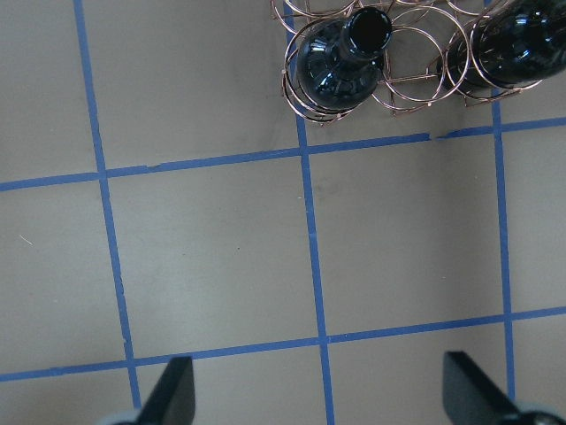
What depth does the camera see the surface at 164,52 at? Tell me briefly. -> 47.9 cm.
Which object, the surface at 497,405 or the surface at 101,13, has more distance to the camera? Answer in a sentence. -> It would be the surface at 101,13.
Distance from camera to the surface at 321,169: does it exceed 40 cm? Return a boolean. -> True
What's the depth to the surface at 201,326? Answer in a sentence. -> It's 51.6 cm away.
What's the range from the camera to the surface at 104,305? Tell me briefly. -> 51.0 cm or so.
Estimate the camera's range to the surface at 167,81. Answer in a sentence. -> That's 48.3 cm.
